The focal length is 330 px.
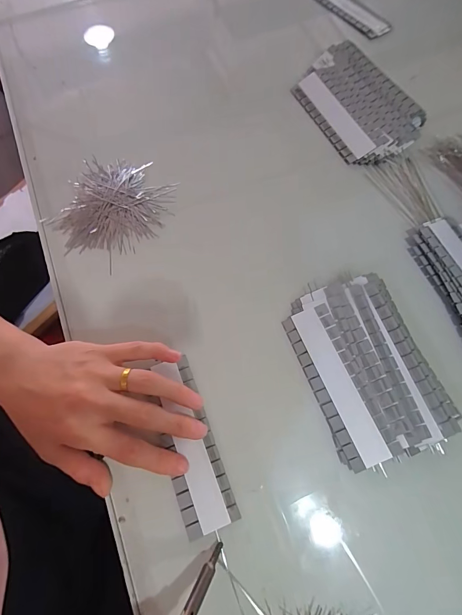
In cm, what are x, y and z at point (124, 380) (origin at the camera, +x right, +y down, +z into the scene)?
(-7.7, 5.3, 24.1)

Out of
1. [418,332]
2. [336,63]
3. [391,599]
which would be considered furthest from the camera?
[336,63]

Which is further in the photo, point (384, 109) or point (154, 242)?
point (384, 109)

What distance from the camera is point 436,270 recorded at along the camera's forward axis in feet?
0.967

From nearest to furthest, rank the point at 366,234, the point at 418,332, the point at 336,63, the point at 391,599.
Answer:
the point at 391,599 < the point at 418,332 < the point at 366,234 < the point at 336,63

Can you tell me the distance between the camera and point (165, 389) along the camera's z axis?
245 mm

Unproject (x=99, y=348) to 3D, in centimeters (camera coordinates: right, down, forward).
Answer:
(-10.3, 3.2, 25.8)

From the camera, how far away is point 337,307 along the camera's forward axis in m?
0.278

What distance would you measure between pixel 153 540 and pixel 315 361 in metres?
0.176

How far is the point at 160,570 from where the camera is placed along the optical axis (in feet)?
0.749

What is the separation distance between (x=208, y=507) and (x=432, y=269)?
0.271 meters

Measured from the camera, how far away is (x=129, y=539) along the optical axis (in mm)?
235

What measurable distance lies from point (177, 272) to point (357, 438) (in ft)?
0.675

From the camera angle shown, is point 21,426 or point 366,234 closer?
point 21,426

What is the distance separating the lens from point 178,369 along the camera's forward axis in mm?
270

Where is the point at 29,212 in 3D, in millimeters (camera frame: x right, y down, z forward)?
(-419, -197, 688)

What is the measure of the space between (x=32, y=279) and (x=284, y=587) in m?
0.599

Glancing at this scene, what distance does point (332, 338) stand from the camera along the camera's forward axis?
0.274m

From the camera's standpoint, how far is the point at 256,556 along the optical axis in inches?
9.07

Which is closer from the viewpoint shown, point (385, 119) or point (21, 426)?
point (21, 426)

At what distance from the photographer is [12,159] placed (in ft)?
4.329

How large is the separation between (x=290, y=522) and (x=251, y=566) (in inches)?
1.50

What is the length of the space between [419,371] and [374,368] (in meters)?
0.032
